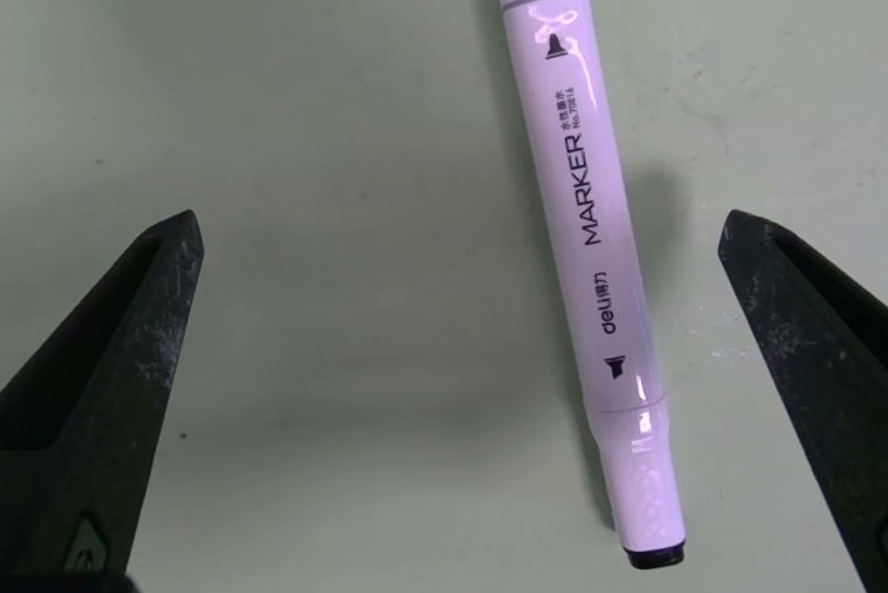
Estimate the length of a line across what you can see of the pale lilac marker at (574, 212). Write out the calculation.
Physical span: about 1.6 cm
Opposite edges: (546, 218), (628, 202)
Span in pixels = sqrt((628 - 546)^2 + (218 - 202)^2) = 84 px
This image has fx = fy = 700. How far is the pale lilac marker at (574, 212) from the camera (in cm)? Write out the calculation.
Depth = focal length * physical span / span in pixels = 700 * 1.6 / 84 = 13.3 cm
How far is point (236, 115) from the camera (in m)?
0.15
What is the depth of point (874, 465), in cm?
8.2
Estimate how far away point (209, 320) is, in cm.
15.8
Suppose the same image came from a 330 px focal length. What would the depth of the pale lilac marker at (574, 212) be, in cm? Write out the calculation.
Depth = focal length * physical span / span in pixels = 330 * 1.6 / 84 = 6.3 cm
